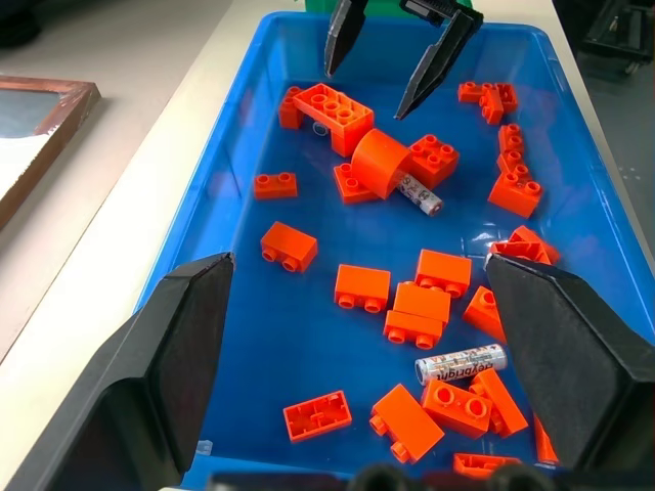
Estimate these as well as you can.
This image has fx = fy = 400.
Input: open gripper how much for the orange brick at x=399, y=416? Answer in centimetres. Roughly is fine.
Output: A gripper closing on the orange brick at x=399, y=416 needs an opening of about 2cm.
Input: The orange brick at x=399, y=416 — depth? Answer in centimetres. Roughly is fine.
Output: The range from the camera to the orange brick at x=399, y=416 is 18cm.
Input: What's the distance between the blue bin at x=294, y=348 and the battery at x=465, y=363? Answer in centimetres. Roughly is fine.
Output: The real-world distance between the blue bin at x=294, y=348 and the battery at x=465, y=363 is approximately 9cm.
